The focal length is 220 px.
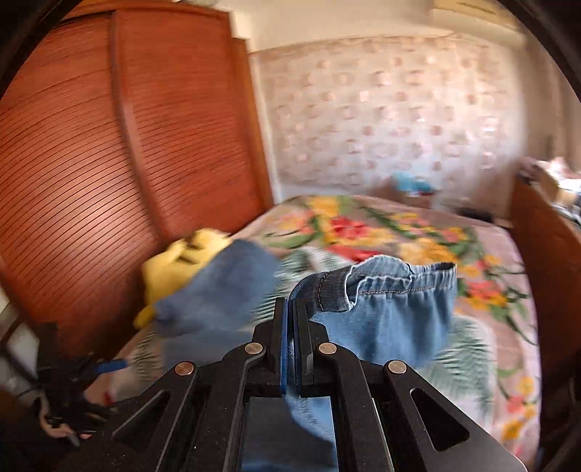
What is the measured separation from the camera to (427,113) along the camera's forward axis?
1.258 metres

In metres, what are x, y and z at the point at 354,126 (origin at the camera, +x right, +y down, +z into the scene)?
(0.543, -1.002, 1.624)

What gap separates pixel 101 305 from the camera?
25.01 inches

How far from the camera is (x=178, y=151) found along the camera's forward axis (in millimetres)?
827

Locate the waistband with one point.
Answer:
(392,280)

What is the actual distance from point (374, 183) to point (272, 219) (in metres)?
1.124

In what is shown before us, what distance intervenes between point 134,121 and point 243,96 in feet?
2.233

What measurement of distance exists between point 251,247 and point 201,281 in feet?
0.449

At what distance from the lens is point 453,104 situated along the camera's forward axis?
1.089 meters

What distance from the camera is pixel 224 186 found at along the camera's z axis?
1111mm

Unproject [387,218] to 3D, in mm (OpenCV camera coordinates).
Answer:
(531, -155, 1123)

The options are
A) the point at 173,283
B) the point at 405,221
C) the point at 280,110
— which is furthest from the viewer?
the point at 280,110

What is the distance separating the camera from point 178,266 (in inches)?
26.76

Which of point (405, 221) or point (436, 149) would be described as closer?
point (405, 221)

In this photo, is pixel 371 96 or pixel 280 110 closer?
pixel 371 96

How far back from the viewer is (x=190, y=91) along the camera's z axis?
77.4 cm

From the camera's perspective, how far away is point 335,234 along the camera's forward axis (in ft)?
3.451

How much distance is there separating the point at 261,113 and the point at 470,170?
196.9cm
